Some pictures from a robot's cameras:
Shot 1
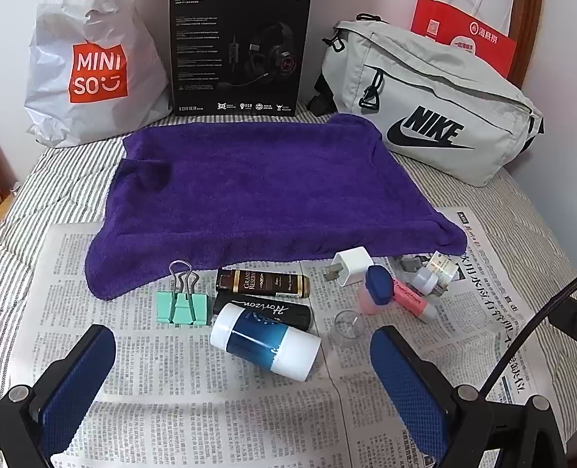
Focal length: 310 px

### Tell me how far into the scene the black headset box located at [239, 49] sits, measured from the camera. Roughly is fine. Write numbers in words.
four hundred four millimetres

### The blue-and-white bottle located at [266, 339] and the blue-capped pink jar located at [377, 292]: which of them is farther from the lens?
the blue-capped pink jar

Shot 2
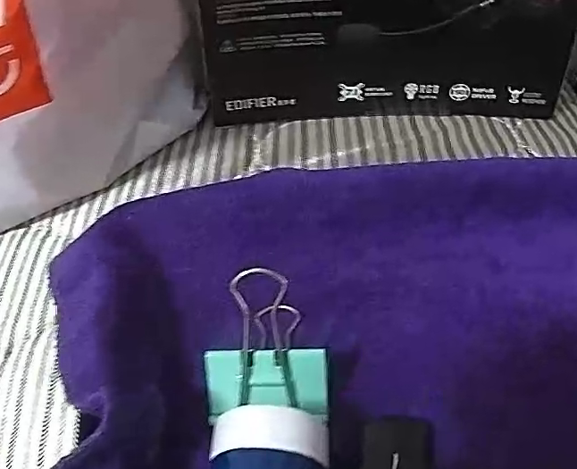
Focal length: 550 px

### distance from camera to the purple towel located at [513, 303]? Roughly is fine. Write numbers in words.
two hundred eight millimetres

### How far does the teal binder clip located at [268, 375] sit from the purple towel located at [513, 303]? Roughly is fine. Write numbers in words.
one hundred five millimetres

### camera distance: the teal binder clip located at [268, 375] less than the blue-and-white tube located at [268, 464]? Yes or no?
no

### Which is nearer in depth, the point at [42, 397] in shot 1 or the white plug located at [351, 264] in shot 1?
the point at [42, 397] in shot 1

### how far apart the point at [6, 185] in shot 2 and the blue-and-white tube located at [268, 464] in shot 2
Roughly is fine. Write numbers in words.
two hundred four millimetres

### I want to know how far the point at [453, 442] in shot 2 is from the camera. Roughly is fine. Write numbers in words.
one hundred sixty-eight millimetres

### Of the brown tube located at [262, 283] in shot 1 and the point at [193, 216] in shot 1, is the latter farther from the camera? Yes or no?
yes

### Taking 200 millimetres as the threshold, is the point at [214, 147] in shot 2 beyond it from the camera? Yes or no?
yes

